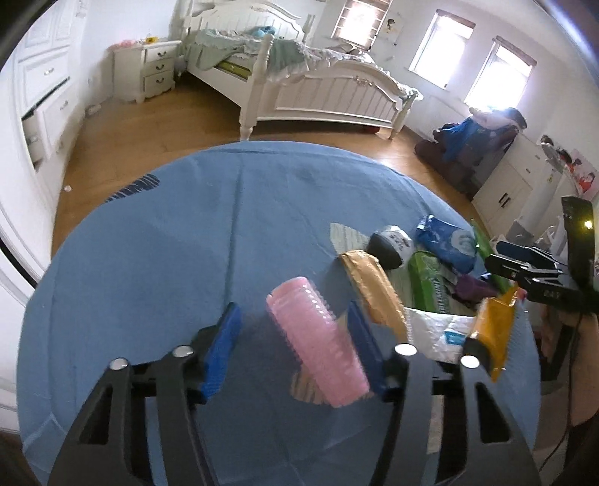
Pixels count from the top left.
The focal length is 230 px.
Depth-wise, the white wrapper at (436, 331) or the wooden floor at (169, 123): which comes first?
The white wrapper is in front.
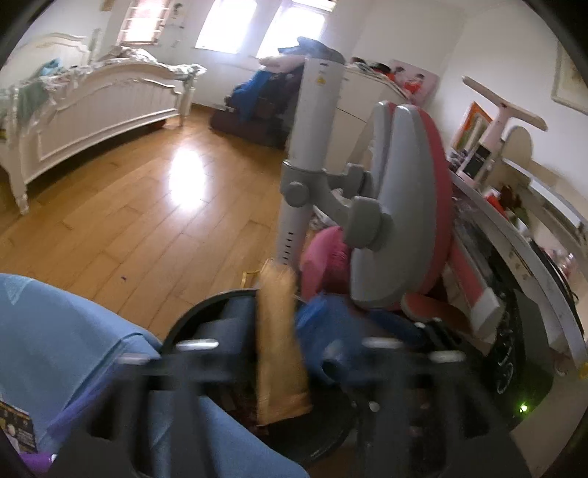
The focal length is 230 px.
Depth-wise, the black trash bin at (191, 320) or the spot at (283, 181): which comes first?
The black trash bin at (191, 320) is in front.
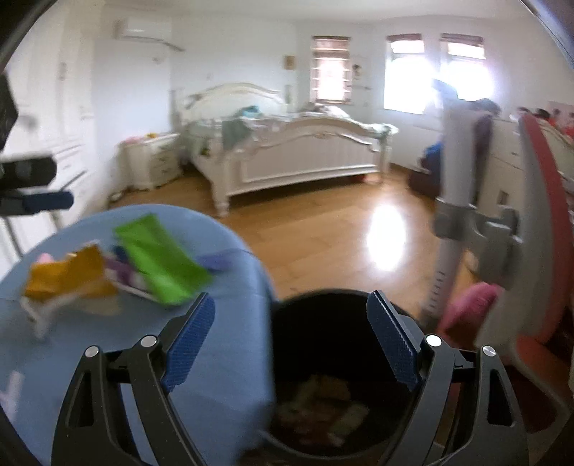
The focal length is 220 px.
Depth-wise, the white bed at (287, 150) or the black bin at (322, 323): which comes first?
The black bin is in front.
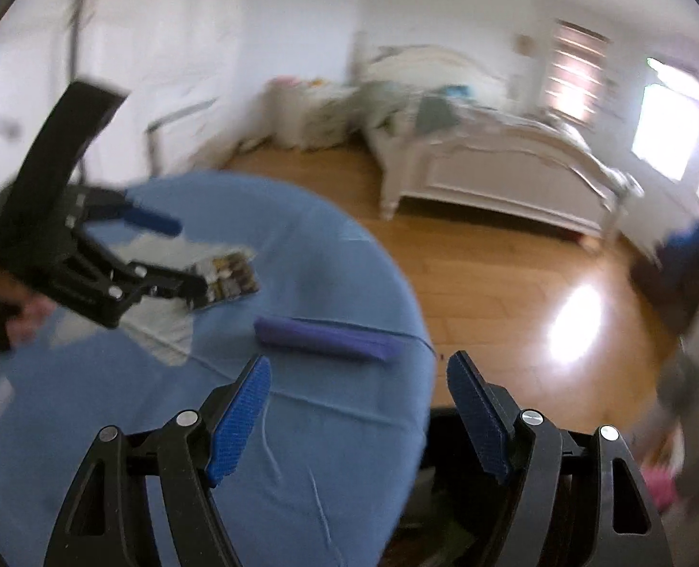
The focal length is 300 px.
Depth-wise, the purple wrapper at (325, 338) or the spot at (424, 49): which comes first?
The purple wrapper at (325, 338) is in front.
